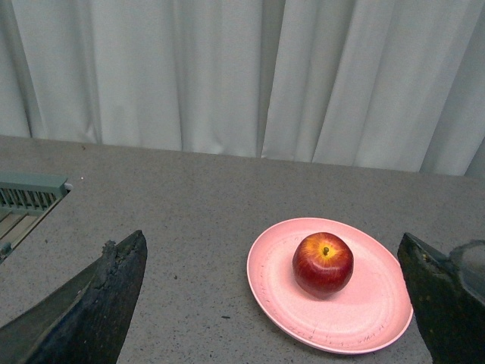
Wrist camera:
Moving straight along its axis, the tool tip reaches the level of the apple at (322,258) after 20.6 cm.
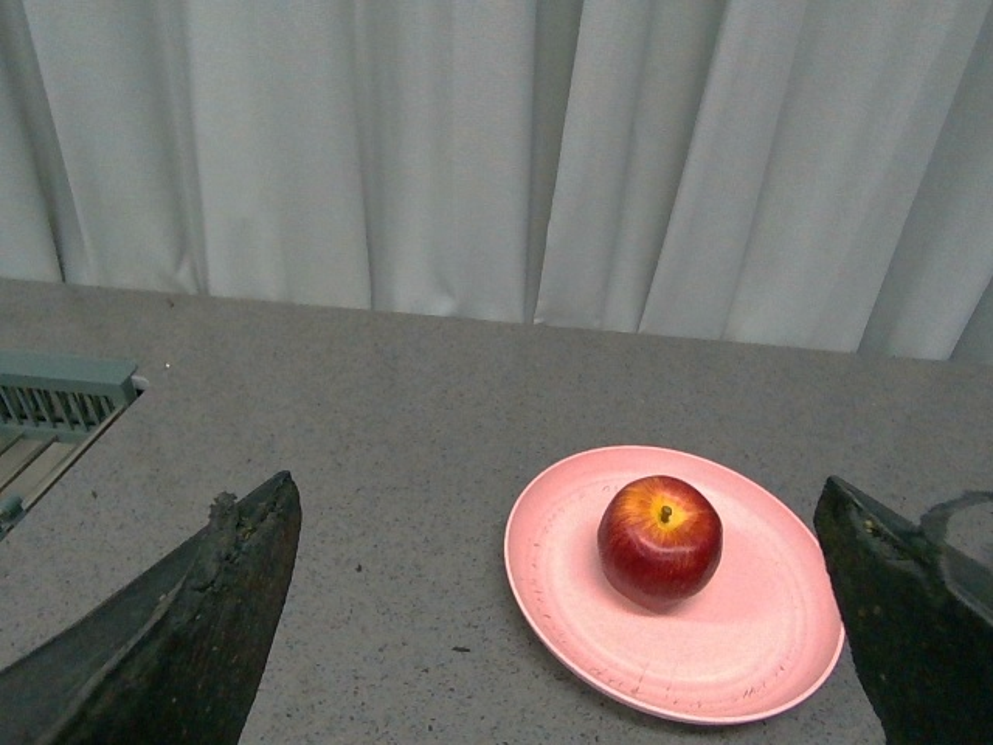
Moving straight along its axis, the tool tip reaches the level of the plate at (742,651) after 17.3 cm.
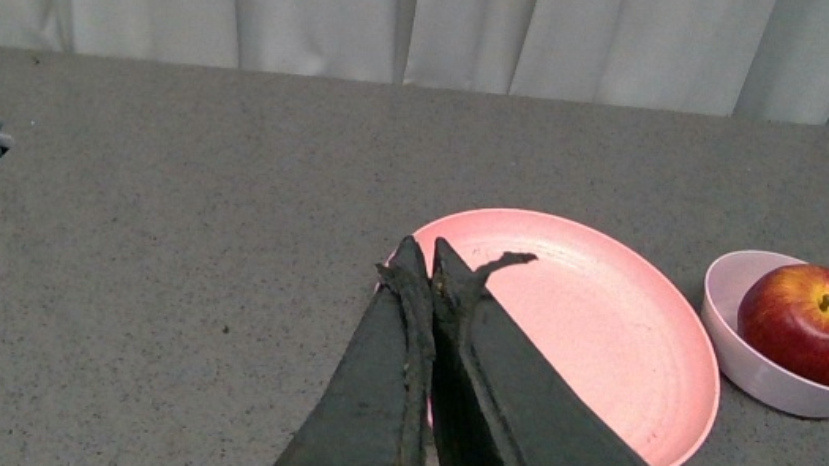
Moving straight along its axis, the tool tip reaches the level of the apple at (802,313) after 20.6 cm.
